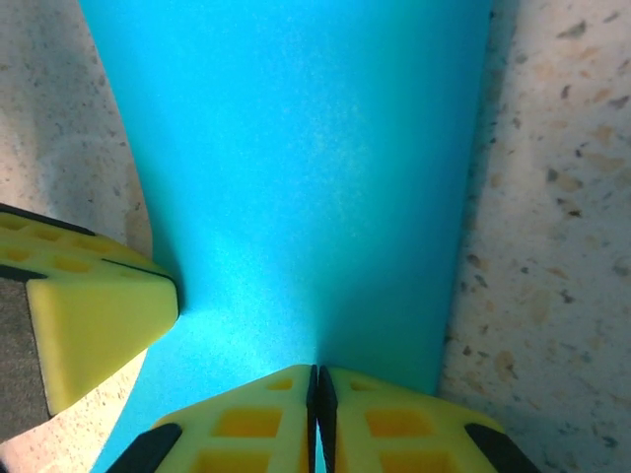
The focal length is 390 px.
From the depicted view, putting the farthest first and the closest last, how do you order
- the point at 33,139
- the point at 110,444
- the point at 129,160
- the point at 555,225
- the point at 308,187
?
the point at 110,444, the point at 33,139, the point at 129,160, the point at 308,187, the point at 555,225

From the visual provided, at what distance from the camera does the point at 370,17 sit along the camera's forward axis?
6.5cm

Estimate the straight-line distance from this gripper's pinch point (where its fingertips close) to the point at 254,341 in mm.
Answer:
23

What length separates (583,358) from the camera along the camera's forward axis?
6.1cm

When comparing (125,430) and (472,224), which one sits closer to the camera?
(472,224)

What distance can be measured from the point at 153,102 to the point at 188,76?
1.8 cm

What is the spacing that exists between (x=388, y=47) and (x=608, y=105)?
34 mm

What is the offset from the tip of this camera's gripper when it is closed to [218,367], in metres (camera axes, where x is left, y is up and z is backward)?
(0.031, -0.004, -0.024)

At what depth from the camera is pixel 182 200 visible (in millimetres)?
108

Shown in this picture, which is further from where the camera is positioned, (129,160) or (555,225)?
(129,160)

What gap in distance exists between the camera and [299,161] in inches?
3.22

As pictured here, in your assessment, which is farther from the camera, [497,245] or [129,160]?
[129,160]

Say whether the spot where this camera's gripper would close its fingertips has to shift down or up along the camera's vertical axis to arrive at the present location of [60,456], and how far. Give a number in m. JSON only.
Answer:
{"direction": "down", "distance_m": 0.097}

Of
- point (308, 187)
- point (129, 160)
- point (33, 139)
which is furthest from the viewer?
point (33, 139)

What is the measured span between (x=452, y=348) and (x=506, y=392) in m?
0.012

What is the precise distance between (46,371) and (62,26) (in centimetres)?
11.1

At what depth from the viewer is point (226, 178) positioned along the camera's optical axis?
0.096 m

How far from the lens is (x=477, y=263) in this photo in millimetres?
67

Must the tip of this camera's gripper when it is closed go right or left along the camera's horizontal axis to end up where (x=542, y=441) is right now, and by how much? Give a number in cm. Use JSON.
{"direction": "right", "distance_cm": 3.8}

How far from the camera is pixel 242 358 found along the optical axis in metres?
0.110

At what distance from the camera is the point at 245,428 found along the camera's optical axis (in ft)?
0.232

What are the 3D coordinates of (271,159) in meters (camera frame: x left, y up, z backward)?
(0.010, 0.018, -0.086)

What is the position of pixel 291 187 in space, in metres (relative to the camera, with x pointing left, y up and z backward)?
(0.006, 0.012, -0.085)

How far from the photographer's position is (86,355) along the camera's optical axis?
0.094 metres

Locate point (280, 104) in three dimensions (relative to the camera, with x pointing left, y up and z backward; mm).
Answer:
(8, 28, -81)

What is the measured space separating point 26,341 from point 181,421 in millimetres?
49

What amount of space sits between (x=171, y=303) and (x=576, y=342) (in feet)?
0.332
